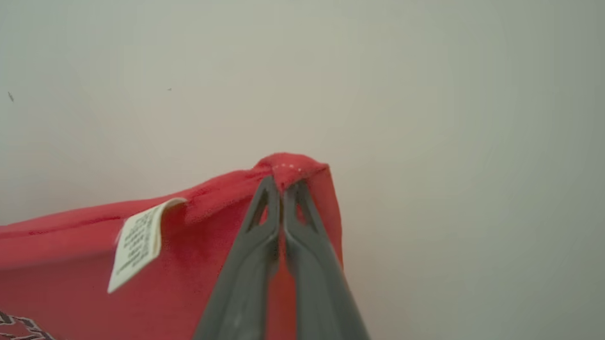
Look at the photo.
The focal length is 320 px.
* **farther from viewpoint the spot at (353, 238) vs the spot at (554, 33):** The spot at (353, 238)
* **the spot at (259, 66) range from camera:** 21 centimetres
* **the spot at (282, 40) depth (from camera):** 20 centimetres
* **depth reading for the spot at (582, 236):** 21 centimetres
* **the spot at (554, 33) to the spot at (282, 40) straight line:** 16 centimetres
* **the spot at (577, 246) z-depth:** 21 centimetres
* **the spot at (389, 63) camera depth:** 19 centimetres
